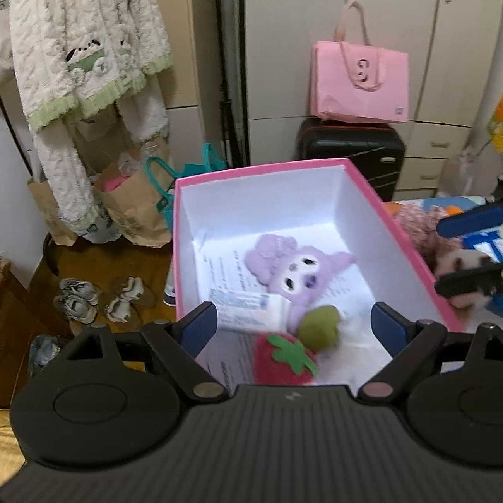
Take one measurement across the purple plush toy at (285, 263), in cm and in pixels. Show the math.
Physical size ≈ 9.6 cm
Edge pixels: (258, 240), (321, 294)
Apparent size = sqrt((321 - 258)^2 + (294 - 240)^2) = 83 px
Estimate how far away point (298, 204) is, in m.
0.37
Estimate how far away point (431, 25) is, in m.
0.74
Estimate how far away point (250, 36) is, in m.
0.75
